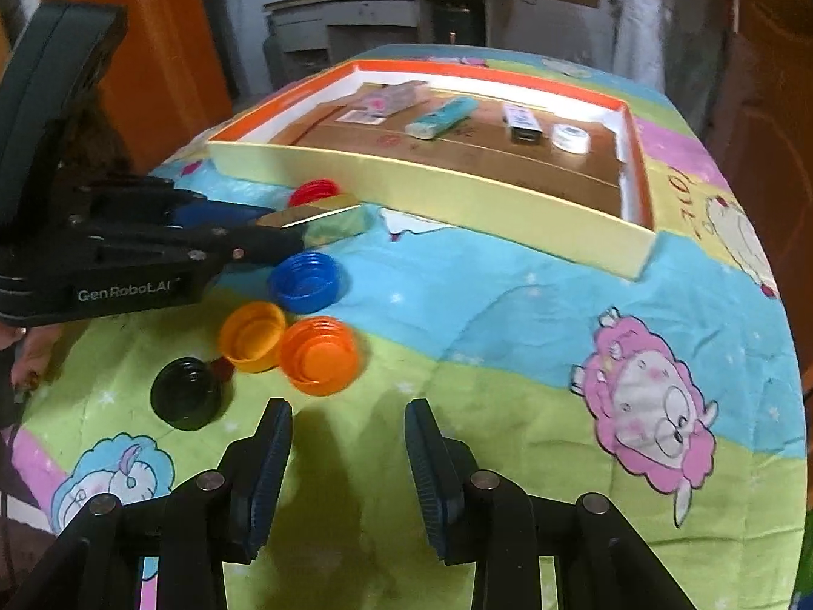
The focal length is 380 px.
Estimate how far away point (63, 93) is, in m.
0.068
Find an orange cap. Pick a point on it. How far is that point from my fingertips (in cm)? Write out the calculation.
Where the fingertips would meet: at (354, 415), depth ≈ 12.9 cm
Orange cap: at (319, 351), depth ≈ 15.1 cm
Ahead = object depth − fingertip depth = 15.1 − 12.9 = 2.2 cm
Right of the fingertips ≈ -1.4 cm
Down from the fingertips ≈ -2.0 cm
Distance = √(ahead² + right² + down²) = √(2.2² + (-1.4)² + (-2.0)²) = 3.3 cm
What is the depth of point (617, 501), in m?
0.093
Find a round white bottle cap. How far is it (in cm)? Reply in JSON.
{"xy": [568, 138], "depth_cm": 22.0}
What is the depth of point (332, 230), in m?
0.192
